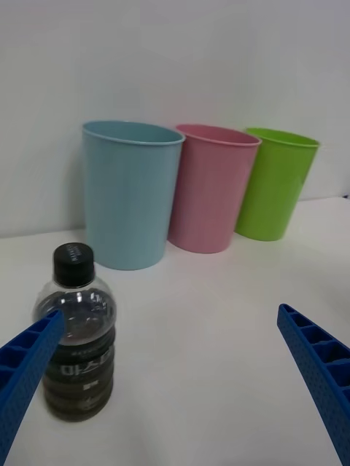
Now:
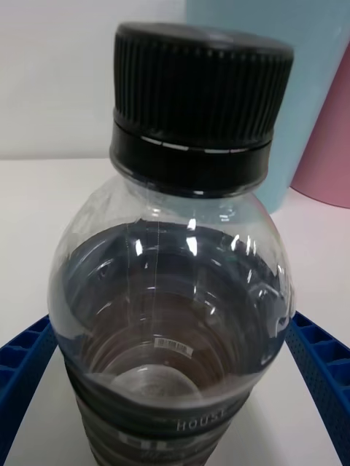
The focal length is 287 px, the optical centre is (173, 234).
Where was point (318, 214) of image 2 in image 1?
[185, 260]
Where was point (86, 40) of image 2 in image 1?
[16, 161]
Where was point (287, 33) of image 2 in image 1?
[138, 174]
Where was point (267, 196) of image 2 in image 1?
[149, 254]
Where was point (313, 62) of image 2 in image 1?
[156, 184]
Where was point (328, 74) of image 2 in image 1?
[168, 186]
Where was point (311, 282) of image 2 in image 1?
[174, 305]
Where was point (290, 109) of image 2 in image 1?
[149, 207]
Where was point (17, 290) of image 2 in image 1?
out of view
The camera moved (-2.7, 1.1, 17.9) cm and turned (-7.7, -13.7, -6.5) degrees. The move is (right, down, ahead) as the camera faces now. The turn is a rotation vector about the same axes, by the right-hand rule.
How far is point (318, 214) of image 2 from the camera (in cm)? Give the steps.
In image 1: (185, 260)
Lens distortion: small
Corrected for the turn = (185, 260) rotated by (7.7, 13.7, 6.5) degrees = (255, 227)
Shift in x = 255 - 318 = -63 px
Pixels from centre = 255 - 173 = 82 px
Depth = (focal length * move right - pixels from centre * move ahead) / shift = (287 * (-2.7) - 82 * 17.9) / (-63) = (-774.9 - 1467.8) / (-63) = -2242.7 / (-63) = 35.6 cm
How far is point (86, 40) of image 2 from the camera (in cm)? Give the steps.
In image 1: (16, 161)
Lens distortion: small
Corrected for the turn = (16, 161) rotated by (7.7, 13.7, 6.5) degrees = (102, 114)
Shift in y = 114 - 40 = 74 px
Pixels from centre = 114 - 234 = -120 px
Depth = (focal length * move down - pixels from centre * move ahead) / shift = (287 * 1.1 - (-120) * 17.9) / 74 = (315.7 - (-2148)) / 74 = 2463.7 / 74 = 33.3 cm
